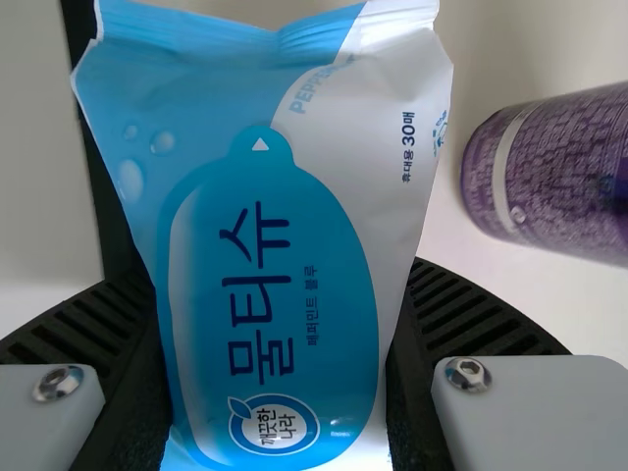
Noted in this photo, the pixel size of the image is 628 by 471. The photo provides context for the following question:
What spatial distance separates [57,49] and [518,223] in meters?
0.153

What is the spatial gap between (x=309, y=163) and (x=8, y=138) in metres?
0.096

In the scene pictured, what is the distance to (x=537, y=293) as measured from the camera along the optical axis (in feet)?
0.576

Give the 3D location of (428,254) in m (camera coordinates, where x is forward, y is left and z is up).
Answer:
(0.155, -0.046, -0.008)

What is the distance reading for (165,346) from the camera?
78mm

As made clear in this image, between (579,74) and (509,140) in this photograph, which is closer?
(509,140)

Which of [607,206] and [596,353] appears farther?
[596,353]

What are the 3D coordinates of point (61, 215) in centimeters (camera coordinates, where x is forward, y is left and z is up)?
(11.6, 7.7, 0.6)

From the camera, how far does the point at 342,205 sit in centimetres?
7.2

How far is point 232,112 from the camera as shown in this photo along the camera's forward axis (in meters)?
0.068

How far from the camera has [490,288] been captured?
0.549ft

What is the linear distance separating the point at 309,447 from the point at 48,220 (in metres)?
0.099

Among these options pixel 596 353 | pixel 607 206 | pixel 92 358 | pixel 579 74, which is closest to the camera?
pixel 92 358

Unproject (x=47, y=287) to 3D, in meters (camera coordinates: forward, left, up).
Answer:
(0.118, 0.083, -0.016)

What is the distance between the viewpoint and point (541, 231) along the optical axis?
12.4 centimetres

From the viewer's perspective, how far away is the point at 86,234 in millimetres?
119

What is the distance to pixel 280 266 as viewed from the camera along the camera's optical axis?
7.3 centimetres

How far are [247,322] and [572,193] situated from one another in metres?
0.095

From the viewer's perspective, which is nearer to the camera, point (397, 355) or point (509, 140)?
point (397, 355)

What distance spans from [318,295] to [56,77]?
0.101m

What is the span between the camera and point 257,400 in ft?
0.259

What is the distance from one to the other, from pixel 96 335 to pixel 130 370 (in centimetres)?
1.3

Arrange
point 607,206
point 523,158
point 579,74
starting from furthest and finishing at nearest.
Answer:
point 579,74 → point 523,158 → point 607,206
